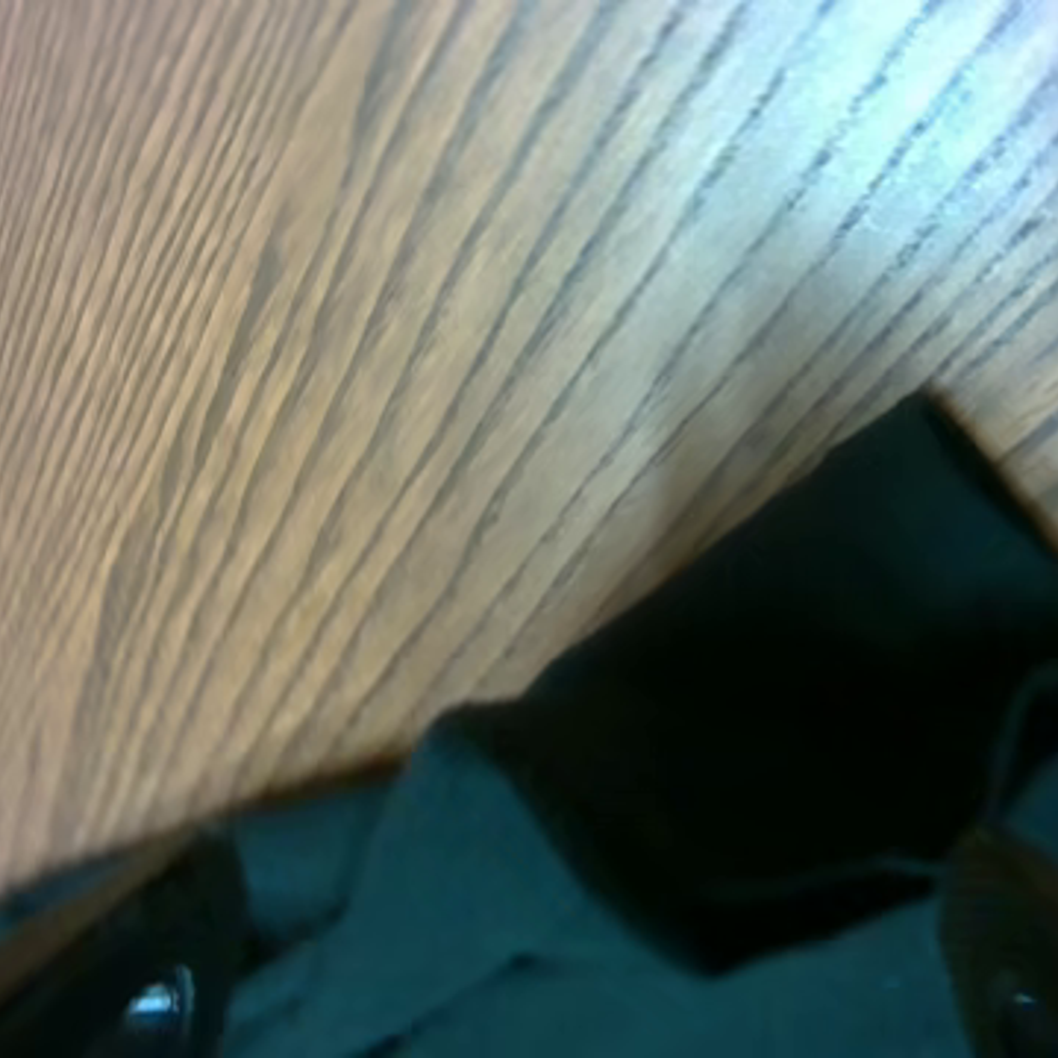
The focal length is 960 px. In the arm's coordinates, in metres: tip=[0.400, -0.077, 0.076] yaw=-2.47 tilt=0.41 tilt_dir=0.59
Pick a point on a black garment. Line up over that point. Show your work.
Black garment: pixel (897, 615)
Going straight down, the gripper lands at: (780, 564)
Error right in the image ≈ 0.020 m
Error up in the image ≈ -0.006 m
Image right, in the arm's axes = (cos(yaw), sin(yaw)) = (cos(-2.47), sin(-2.47)) = (-0.783, -0.622)
Image up, in the arm's axes = (-sin(yaw), cos(yaw)) = (0.622, -0.783)
Move = error right × image right + error up × image up = 0.020 × (-0.783, -0.622) + (-0.006) × (0.622, -0.783) = (-0.019, -0.008) m
New position = tip + move = (0.400, -0.077) + (-0.019, -0.008) = (0.381, -0.085) m
Length of the move = √((-0.019)² + (-0.008)²) = 0.021 m
Lined up to begin with (within 0.02 m)? 0.021 ≥ 0.02, so no
